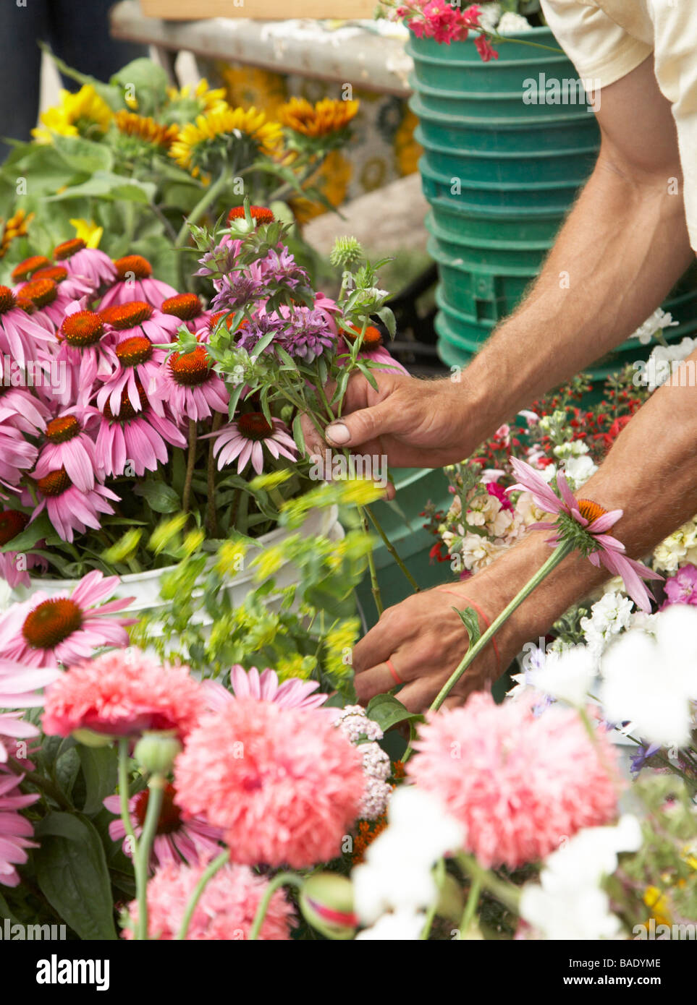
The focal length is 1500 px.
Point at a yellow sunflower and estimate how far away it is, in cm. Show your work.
Position in the image: (224, 137)
Endpoints: (170, 150), (278, 125)
Size in the image = sqrt((278 - 170)^2 + (150 - 125)^2) = 111 px
Real size: about 12.2 cm
Distance from the camera = focal length * real size / size in the image = 1500 * 12.2 / 111 = 164.9 cm
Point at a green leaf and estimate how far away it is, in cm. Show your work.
Position in the image: (75, 874)
Endpoints: (53, 812), (98, 940)
Size in the image = sqrt((98 - 53)^2 + (940 - 812)^2) = 136 px
Real size: about 7.2 cm
Distance from the camera = focal length * real size / size in the image = 1500 * 7.2 / 136 = 79.4 cm
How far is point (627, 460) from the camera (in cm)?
117.6
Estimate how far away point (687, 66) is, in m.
1.111
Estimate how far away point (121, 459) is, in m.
1.065
